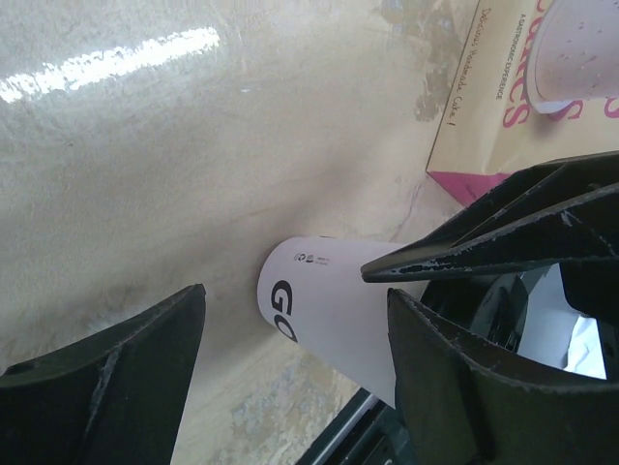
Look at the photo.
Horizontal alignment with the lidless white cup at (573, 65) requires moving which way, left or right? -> right
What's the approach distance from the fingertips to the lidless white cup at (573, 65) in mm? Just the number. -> 194
